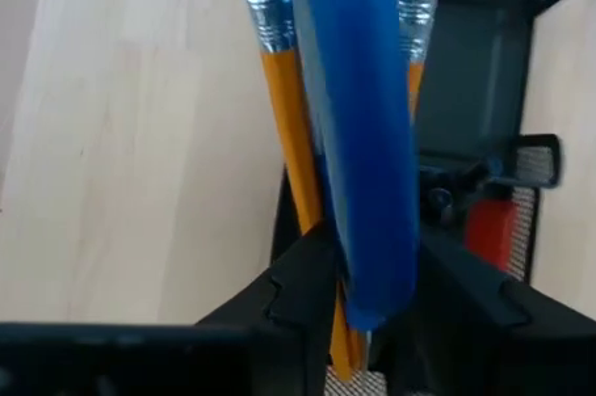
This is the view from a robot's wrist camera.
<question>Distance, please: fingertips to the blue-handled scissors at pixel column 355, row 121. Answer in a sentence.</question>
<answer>The straight-line distance between the gripper tips and the blue-handled scissors at pixel column 355, row 121 is 5.8 centimetres.</answer>
